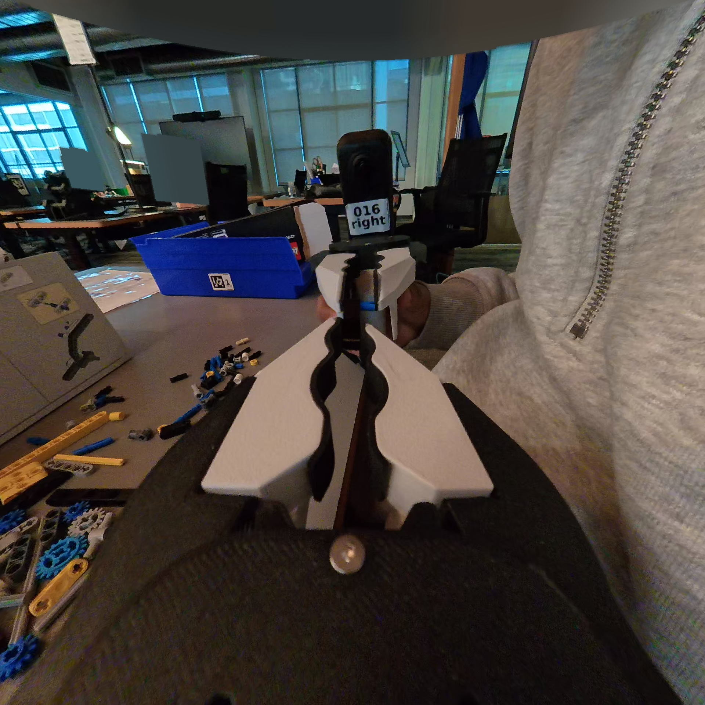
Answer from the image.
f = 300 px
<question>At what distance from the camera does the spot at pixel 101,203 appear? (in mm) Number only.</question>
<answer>2017</answer>
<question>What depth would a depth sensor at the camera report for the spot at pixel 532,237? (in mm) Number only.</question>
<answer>152</answer>
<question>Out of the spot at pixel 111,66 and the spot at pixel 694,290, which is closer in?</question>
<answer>spot at pixel 694,290</answer>
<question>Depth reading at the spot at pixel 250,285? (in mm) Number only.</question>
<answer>502</answer>
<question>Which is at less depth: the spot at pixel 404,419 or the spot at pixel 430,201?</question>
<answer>spot at pixel 404,419</answer>
